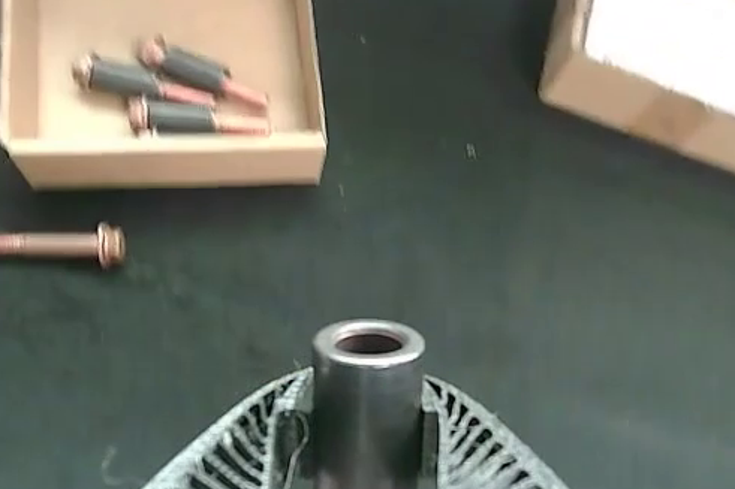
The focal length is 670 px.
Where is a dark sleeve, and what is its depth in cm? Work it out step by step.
Pixel: (367, 438)
Edges: (309, 432), (422, 437)
Apparent size = sqrt((422 - 309)^2 + (437 - 432)^2) = 113 px
True size: about 2.0 cm
Distance from the camera = focal length * true size / apparent size = 670 * 2.0 / 113 = 11.9 cm
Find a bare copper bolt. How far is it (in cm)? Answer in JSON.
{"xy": [42, 244], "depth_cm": 33.8}
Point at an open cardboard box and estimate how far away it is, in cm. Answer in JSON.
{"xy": [166, 5], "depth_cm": 40.8}
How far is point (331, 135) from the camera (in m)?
0.406
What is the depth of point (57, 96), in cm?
37.4
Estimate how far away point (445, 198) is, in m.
0.409
